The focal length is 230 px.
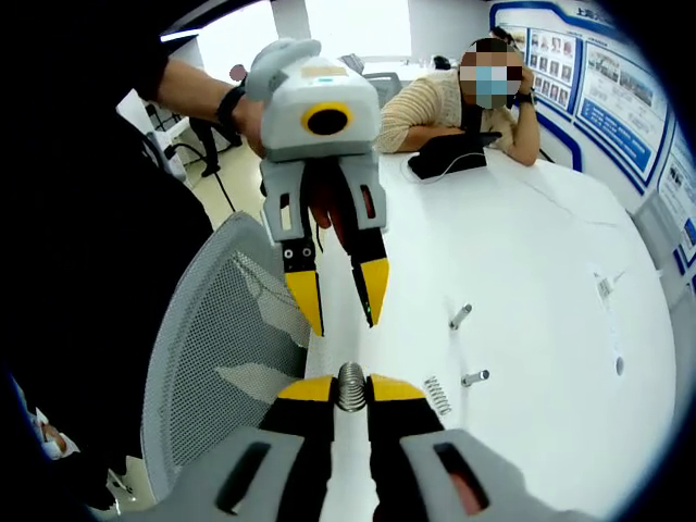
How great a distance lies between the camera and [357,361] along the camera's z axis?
0.918 feet

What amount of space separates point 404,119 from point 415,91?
105mm

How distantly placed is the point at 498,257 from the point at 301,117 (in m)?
0.38

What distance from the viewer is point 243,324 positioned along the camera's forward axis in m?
0.27

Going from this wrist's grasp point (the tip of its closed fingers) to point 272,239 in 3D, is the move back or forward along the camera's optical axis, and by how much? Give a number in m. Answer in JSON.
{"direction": "forward", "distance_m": 0.020}

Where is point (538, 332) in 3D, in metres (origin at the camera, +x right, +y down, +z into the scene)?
(0.289, 0.097, 0.259)

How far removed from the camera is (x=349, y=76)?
9.0cm

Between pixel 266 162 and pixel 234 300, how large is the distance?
0.18 meters

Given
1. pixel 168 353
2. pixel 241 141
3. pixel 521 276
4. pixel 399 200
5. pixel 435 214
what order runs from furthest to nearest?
1. pixel 241 141
2. pixel 399 200
3. pixel 435 214
4. pixel 521 276
5. pixel 168 353

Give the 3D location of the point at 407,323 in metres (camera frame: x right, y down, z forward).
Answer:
(0.075, 0.074, 0.302)

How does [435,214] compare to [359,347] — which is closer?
[359,347]

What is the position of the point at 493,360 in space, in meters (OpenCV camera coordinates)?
(0.193, 0.124, 0.253)

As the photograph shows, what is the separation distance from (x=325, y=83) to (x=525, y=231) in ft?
1.53

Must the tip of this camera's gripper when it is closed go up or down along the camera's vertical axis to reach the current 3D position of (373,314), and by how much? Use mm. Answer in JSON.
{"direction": "up", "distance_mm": 31}

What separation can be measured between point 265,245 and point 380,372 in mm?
221

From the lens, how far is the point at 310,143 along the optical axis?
123mm

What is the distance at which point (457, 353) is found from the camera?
0.27m

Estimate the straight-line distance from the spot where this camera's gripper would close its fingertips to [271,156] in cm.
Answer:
14.9

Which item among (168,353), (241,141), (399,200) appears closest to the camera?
(168,353)

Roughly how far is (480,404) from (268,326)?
309mm

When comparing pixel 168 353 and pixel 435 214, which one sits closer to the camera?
pixel 168 353

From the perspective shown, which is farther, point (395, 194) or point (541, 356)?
point (395, 194)

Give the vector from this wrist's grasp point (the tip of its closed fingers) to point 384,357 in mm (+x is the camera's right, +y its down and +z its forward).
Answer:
(37, 51, 154)

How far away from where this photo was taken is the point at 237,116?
15.8 centimetres

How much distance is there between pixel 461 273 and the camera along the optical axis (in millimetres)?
335

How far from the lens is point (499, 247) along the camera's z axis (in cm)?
35.4

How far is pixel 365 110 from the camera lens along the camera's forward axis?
0.335 feet
